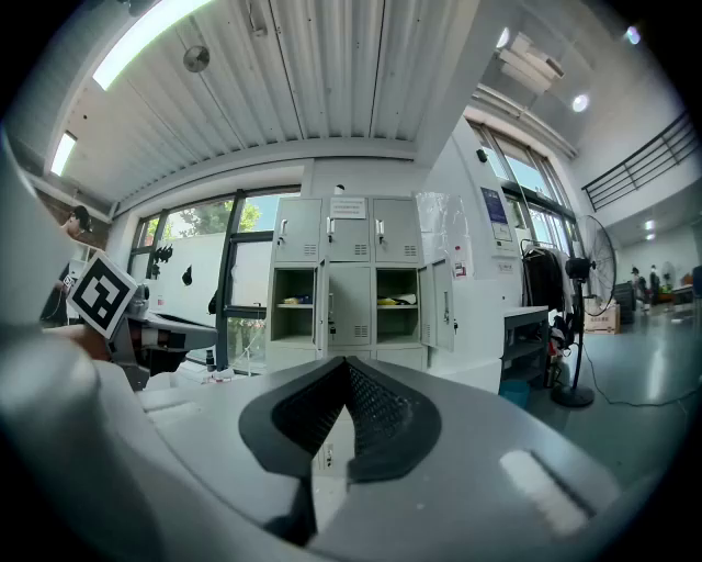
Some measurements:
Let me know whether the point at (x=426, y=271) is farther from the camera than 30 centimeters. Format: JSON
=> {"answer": true}
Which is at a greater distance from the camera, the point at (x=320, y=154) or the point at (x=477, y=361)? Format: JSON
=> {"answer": "point at (x=320, y=154)"}
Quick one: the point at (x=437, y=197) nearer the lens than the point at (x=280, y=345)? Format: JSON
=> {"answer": false}
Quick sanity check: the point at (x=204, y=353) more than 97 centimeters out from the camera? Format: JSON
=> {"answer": true}
